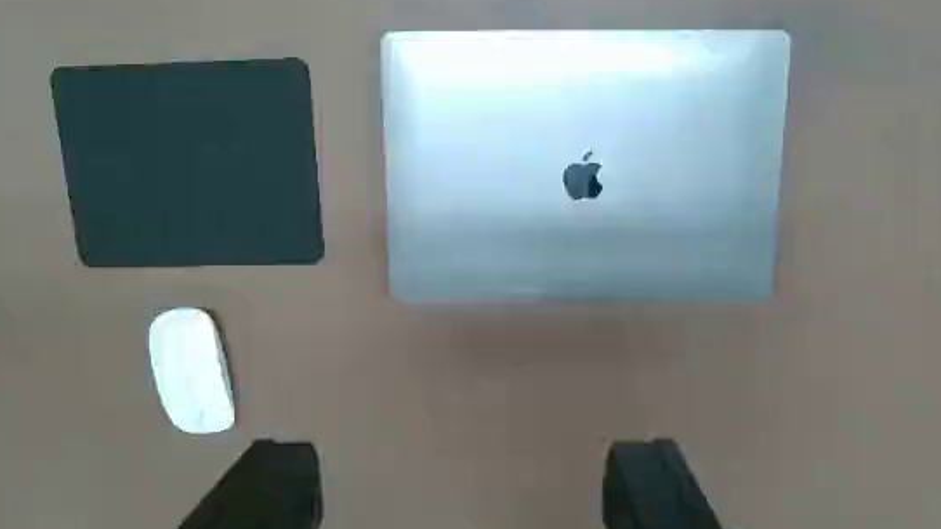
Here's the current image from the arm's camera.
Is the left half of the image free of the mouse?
no
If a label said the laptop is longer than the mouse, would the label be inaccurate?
no
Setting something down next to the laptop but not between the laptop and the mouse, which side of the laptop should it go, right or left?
right
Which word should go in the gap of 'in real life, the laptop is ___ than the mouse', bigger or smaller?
bigger
